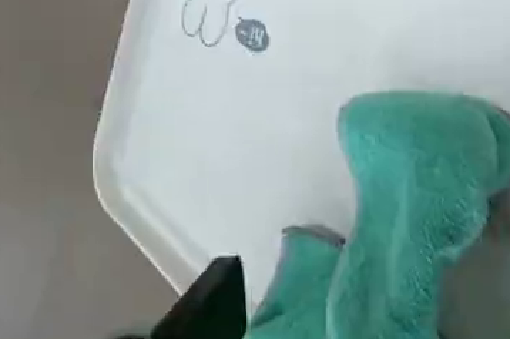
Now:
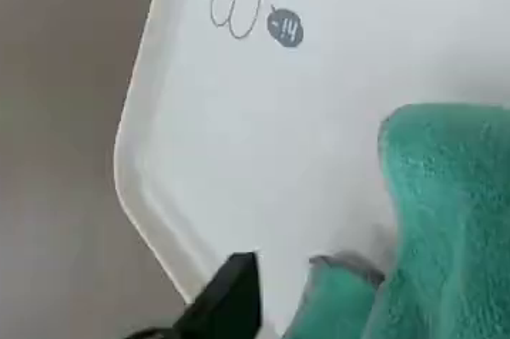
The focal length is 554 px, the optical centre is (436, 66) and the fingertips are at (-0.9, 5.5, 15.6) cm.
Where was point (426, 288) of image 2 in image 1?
[379, 238]
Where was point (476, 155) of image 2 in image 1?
[413, 126]
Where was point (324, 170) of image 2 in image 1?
[289, 153]
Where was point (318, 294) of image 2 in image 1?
[290, 260]
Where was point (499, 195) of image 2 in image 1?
[431, 156]
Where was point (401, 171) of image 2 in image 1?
[357, 147]
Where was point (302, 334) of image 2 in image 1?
[279, 295]
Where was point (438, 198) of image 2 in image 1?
[386, 165]
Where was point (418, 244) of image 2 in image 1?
[371, 206]
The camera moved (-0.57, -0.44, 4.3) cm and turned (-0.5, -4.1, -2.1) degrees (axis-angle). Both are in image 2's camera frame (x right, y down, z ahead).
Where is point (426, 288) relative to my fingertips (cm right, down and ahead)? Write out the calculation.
Match in image 1: (379, 238)
Lens distortion: small
With the camera's turn undone = (379, 238) rotated by (0.5, 4.1, 2.1) degrees = (413, 230)
Shift in y = 230 - 288 = -58 px
Pixels from centre = 230 - 66 = 164 px
Depth = (focal length × move down - pixels from centre × move ahead) / shift = (554 × (-0.44) - 164 × 4.3) / (-58) = (-243.76 - 705.2) / (-58) = -948.96 / (-58) = 16.4 cm
Right of the camera = (x - centre x) × depth / focal length = (426 - 436) × 16.4 / 554 = -0.3 cm
Down from the camera = (y - centre y) × depth / focal length = (288 - 66) × 16.4 / 554 = 6.6 cm
From the fingertips = (right, down, depth) - fingertips = (-0.3, 6.6, 16.4) - (-0.9, 5.5, 15.6) = (0.6, 1.1, 0.8) cm
Between the fingers? maybe
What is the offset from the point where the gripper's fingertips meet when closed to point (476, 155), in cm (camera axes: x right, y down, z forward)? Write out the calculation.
Match in image 1: (413, 126)
Lens distortion: small
With the camera's turn undone = (413, 126) rotated by (0.5, 4.1, 2.1) degrees = (451, 121)
Shift in y = 121 - 155 = -34 px
Pixels from centre = 121 - 66 = 55 px
Depth = (focal length × move down - pixels from centre × move ahead) / shift = (554 × (-0.44) - 55 × 4.3) / (-34) = (-243.76 - 236.5) / (-34) = -480.26 / (-34) = 14.1 cm
Right of the camera = (x - centre x) × depth / focal length = (476 - 436) × 14.1 / 554 = 1.0 cm
Down from the camera = (y - centre y) × depth / focal length = (155 - 66) × 14.1 / 554 = 2.3 cm
From the fingertips = (right, down, depth) - fingertips = (1.0, 2.3, 14.1) - (-0.9, 5.5, 15.6) = (1.9, -3.2, -1.5) cm
Between the fingers? no
